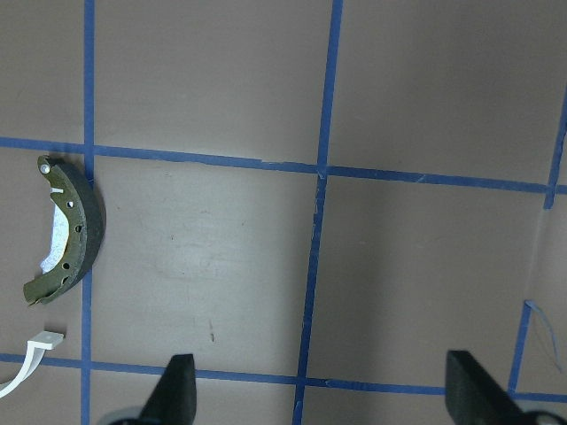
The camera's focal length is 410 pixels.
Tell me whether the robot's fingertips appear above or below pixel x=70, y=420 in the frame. Above.
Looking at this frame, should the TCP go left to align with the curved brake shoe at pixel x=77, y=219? Yep.
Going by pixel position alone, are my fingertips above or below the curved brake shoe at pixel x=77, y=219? Below.
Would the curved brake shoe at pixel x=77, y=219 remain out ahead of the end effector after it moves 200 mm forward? Yep.
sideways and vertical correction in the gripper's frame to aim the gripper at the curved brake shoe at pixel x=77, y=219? 223 mm left, 24 mm up.
